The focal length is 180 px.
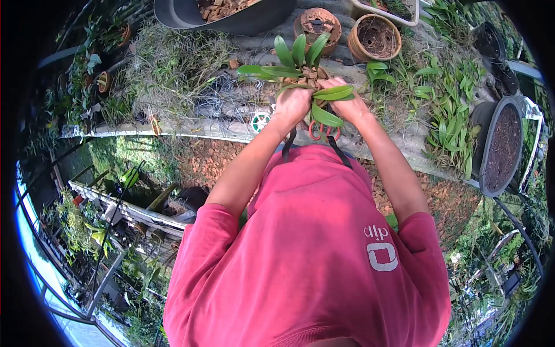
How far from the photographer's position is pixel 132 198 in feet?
4.874

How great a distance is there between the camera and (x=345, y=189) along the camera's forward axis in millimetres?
297

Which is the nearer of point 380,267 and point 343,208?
point 380,267

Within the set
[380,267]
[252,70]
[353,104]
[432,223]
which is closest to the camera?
[380,267]

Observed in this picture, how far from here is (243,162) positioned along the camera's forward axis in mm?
357

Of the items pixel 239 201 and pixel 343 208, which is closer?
pixel 343 208

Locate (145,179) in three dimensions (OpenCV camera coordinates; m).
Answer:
(-1.587, 0.019, 1.515)

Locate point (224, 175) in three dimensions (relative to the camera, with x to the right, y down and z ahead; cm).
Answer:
(-12.7, -0.5, 34.5)

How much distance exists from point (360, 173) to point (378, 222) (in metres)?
0.250

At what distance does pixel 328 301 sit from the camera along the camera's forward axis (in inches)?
5.76

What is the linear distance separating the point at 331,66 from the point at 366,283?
2.129 ft

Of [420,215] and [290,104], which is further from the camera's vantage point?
[290,104]

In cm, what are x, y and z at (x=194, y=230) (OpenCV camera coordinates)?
(-16.2, 9.2, 27.1)

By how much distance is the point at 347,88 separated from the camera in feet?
1.120

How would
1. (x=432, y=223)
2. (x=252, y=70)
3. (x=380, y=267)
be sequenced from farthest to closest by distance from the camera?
(x=252, y=70) > (x=432, y=223) > (x=380, y=267)

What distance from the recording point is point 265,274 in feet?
0.589

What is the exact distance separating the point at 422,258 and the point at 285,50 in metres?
0.480

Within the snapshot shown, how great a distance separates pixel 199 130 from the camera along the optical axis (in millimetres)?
679

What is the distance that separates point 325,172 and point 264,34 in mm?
582

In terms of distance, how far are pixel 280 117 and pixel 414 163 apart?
679 mm

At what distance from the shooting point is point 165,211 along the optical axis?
4.293 ft

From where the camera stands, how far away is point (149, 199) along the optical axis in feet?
5.224

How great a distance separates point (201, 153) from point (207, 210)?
1.284 metres
